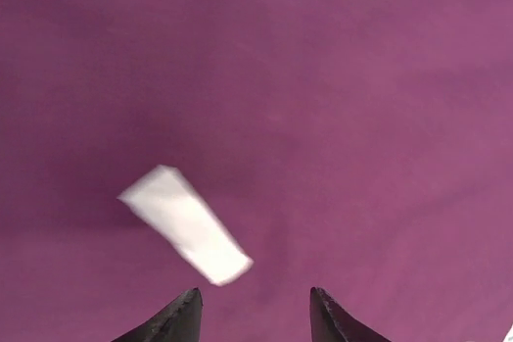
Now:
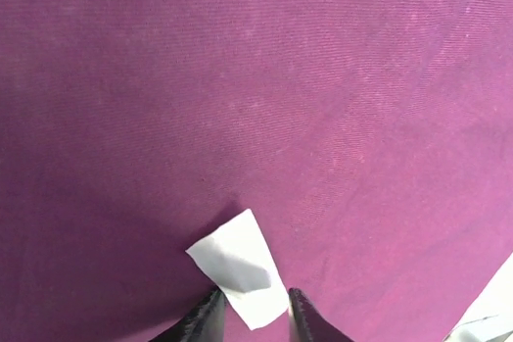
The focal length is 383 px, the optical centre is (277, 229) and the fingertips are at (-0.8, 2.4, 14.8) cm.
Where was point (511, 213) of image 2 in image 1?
out of view
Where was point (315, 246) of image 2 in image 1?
[261, 203]
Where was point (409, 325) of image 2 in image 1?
[447, 299]
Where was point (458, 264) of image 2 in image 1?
[484, 227]
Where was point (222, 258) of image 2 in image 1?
[160, 211]
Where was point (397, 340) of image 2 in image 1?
[436, 318]
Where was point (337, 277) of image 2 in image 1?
[304, 236]
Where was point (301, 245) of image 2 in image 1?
[244, 201]
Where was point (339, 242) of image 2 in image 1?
[289, 200]
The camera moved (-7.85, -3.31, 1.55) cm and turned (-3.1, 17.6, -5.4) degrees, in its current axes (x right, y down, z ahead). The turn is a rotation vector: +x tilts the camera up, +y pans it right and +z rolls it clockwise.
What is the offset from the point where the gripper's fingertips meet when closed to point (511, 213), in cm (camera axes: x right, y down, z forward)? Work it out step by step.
In image 1: out of view, so can't triangulate
Estimated depth ≈ 29.1 cm
Right of the camera ≈ 18.0 cm
Down from the camera ≈ -1.3 cm
From the fingertips = (right, down, depth) - fingertips = (18.0, -1.3, 29.1) - (-0.8, 2.4, 14.8) = (18.8, -3.7, 14.3) cm
Between the fingers? no
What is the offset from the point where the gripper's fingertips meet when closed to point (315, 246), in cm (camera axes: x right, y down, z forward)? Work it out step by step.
In image 1: (261, 203)
Lens distortion: small
With the camera's turn undone = (261, 203) rotated by (3.1, -17.6, 5.4) degrees = (141, 172)
Shift in x = 141 - 315 = -174 px
Pixels from centre = 141 - 277 = -136 px
Depth = (focal length × move right - pixels from centre × move ahead) / shift = (383 × (-7.85) - (-136) × 1.55) / (-174) = (-3006.55 - (-210.8)) / (-174) = -2795.75 / (-174) = 16.1 cm
Right of the camera = (x - centre x) × depth / focal length = (315 - 277) × 16.1 / 383 = 1.6 cm
Down from the camera = (y - centre y) × depth / focal length = (246 - 229) × 16.1 / 383 = 0.7 cm
From the fingertips = (right, down, depth) - fingertips = (1.6, 0.7, 16.1) - (-0.8, 2.4, 14.8) = (2.4, -1.7, 1.3) cm
Between the fingers? no
